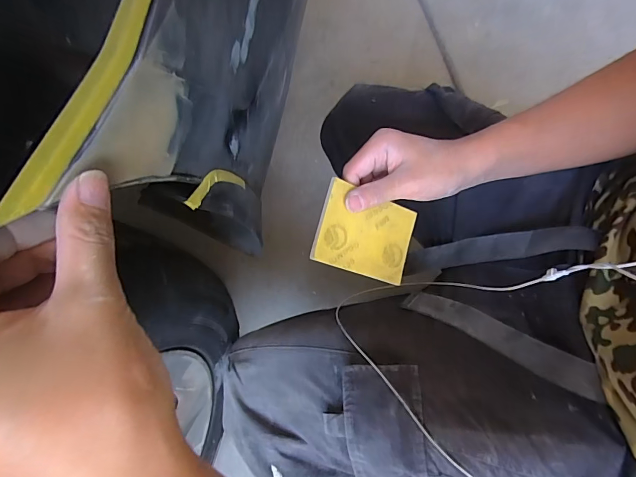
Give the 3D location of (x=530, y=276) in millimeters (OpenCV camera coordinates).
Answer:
(228, 41, 418)

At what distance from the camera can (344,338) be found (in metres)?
0.415

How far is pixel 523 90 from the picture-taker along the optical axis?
38.49 inches

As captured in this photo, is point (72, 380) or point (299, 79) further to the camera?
point (299, 79)

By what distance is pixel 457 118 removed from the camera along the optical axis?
50.5 centimetres

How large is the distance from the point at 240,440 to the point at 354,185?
0.957 ft

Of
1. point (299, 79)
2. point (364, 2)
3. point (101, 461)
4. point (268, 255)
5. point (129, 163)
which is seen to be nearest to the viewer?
point (101, 461)

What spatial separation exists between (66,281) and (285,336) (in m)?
0.314

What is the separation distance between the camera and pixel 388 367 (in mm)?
370

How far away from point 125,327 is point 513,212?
43.4cm

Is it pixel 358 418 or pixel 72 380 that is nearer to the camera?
pixel 72 380

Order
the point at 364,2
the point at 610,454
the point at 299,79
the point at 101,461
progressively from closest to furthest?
the point at 101,461, the point at 610,454, the point at 299,79, the point at 364,2

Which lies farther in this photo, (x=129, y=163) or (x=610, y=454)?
(x=610, y=454)

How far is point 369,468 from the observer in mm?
369

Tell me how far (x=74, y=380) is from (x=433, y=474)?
13.60 inches

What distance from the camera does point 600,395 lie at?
342 millimetres

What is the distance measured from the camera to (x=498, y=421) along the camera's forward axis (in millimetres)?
349

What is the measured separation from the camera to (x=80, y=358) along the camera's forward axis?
5.37 inches

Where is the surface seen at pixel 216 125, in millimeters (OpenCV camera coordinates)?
(-80, -89, 309)

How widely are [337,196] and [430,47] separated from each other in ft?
2.808

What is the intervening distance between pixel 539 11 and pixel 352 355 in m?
1.180

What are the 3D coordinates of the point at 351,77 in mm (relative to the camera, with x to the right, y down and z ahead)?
(84, -411, 993)

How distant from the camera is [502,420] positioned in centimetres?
34.9
